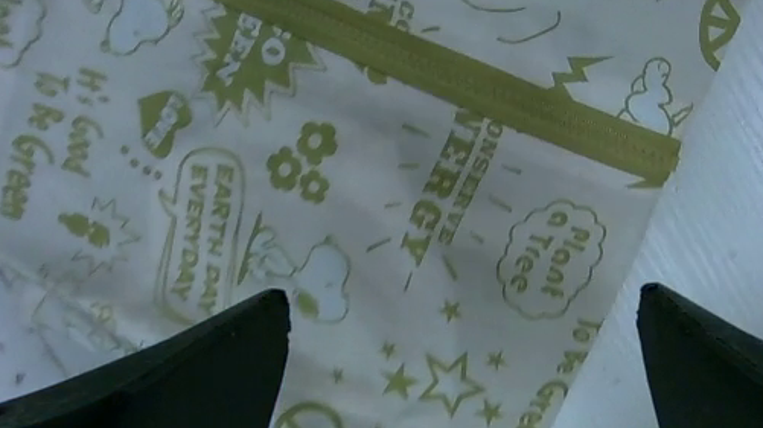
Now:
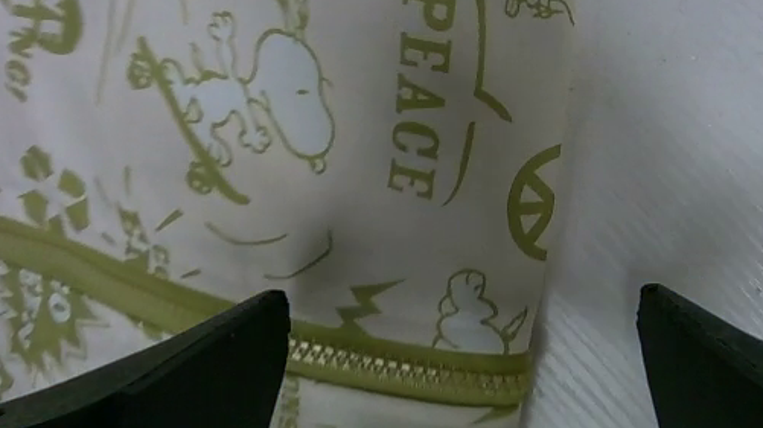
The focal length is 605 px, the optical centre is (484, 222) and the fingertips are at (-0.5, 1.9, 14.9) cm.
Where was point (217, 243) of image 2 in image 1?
[461, 6]
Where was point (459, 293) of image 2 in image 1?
[650, 75]
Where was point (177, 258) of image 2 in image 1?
[419, 15]
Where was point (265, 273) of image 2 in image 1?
[499, 36]
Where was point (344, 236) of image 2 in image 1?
[571, 15]
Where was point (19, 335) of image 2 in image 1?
[218, 74]
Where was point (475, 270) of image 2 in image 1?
[666, 60]
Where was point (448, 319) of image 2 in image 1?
[636, 96]
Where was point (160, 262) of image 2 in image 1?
[404, 17]
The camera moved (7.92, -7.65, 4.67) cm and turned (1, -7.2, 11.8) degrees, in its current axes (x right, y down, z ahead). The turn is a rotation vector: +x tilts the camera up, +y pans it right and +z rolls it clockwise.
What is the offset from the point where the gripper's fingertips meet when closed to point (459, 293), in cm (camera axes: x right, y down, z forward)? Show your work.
Same point in image 1: (650, 75)
Lens distortion: small
With the camera's turn undone = (650, 75) rotated by (-1, 7.2, -11.8) degrees = (699, 41)
Disparity in y = 41 − 293 = -252 px
Pixels from centre = 41 − 222 = -181 px
Depth = (focal length × move down − pixels from centre × move ahead) ÷ disparity = (605 × (-7.65) − (-181) × 4.67) ÷ (-252) = (-4628.25 − (-845.27)) ÷ (-252) = -3782.98 ÷ (-252) = 15.0 cm
Right of the camera = (x − centre x) × depth ÷ focal length = (459 − 484) × 15.0 ÷ 605 = -0.6 cm
Down from the camera = (y − centre y) × depth ÷ focal length = (293 − 222) × 15.0 ÷ 605 = 1.8 cm
Offset = (right, down, depth) − fingertips = (-0.6, 1.8, 15.0) − (-0.5, 1.9, 14.9) = (-0.1, -0.1, 0.1) cm
Between the fingers? yes
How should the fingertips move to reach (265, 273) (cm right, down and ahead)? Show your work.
Same point in image 1: (499, 36)
Lens distortion: small
With the camera's turn undone = (499, 36) rotated by (-1, 7.2, -11.8) degrees = (537, 39)
Disparity in x = 537 − 265 = 272 px
Pixels from centre = 537 − 484 = 53 px
Depth = (focal length × move right − pixels from centre × move ahead) ÷ disparity = (605 × 7.92 − 53 × 4.67) ÷ 272 = (4791.6 − 247.51) ÷ 272 = 4544.09 ÷ 272 = 16.7 cm
Right of the camera = (x − centre x) × depth ÷ focal length = (265 − 484) × 16.7 ÷ 605 = -6.0 cm
Down from the camera = (y − centre y) × depth ÷ focal length = (273 − 222) × 16.7 ÷ 605 = 1.4 cm
Offset = (right, down, depth) − fingertips = (-6.0, 1.4, 16.7) − (-0.5, 1.9, 14.9) = (-5.5, -0.5, 1.8) cm
Between the fingers? no
